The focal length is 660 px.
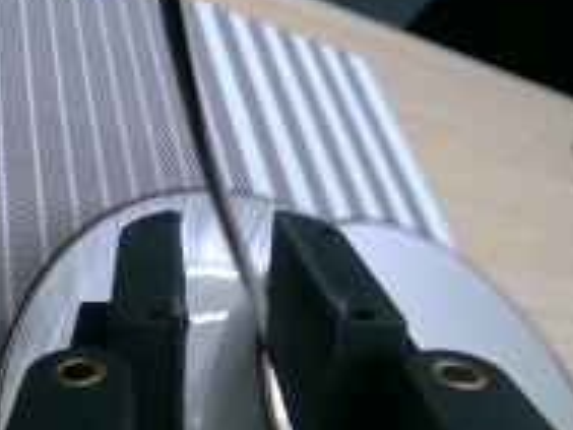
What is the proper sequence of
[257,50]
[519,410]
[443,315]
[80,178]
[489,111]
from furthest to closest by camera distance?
[489,111] > [257,50] > [80,178] > [443,315] > [519,410]

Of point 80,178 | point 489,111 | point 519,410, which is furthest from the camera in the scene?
point 489,111

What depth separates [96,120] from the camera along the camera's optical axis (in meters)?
0.256

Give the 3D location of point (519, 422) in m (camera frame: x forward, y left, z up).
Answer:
(0.066, -0.021, -0.019)

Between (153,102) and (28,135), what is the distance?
0.224 ft

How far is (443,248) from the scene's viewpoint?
200mm

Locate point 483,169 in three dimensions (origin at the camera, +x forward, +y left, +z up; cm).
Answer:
(44.4, -12.0, 2.9)

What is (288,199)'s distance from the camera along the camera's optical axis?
0.992 ft

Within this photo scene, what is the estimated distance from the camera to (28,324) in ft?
0.507

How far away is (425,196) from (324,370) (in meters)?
0.308

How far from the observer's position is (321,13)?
0.443 m

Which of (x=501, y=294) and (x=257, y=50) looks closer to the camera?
(x=501, y=294)

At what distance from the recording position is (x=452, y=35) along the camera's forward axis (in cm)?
179.8

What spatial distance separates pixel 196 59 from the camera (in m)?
0.324

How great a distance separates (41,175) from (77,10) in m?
0.104

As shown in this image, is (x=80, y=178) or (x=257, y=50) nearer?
(x=80, y=178)

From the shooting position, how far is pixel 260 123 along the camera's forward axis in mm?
323

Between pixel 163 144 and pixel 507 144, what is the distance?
296mm

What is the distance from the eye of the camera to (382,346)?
0.078 m

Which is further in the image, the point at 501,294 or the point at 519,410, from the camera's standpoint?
the point at 501,294

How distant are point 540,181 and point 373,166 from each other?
176mm

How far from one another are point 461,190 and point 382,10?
210.9cm

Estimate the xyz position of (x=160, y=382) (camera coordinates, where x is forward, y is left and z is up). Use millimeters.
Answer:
(75, 15, -19)
